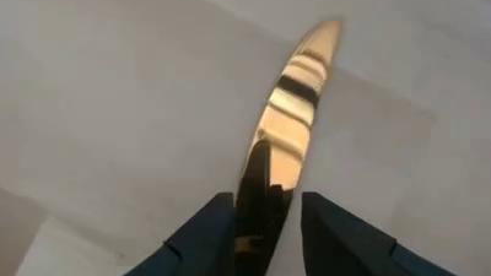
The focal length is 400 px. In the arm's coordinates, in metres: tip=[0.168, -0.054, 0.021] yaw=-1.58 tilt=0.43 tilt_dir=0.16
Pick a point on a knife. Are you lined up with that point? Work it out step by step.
Knife: at (285, 133)
Spot straight below the gripper: (271, 202)
Error right in the image ≈ 0.005 m
Error up in the image ≈ 0.025 m
Image right, in the arm's axes = (cos(yaw), sin(yaw)) = (cos(-1.58), sin(-1.58)) = (-0.009, -1.000)
Image up, in the arm's axes = (-sin(yaw), cos(yaw)) = (1.000, -0.009)
Move = error right × image right + error up × image up = 0.005 × (-0.009, -1.000) + 0.025 × (1.000, -0.009) = (0.025, -0.005) m
Goal = tip + move = (0.168, -0.054) + (0.025, -0.005) = (0.193, -0.059) m
Length of the move = √(0.025² + (-0.005)²) = 0.025 m
Lined up (within 0.02 m)? 0.025 ≥ 0.02, so no
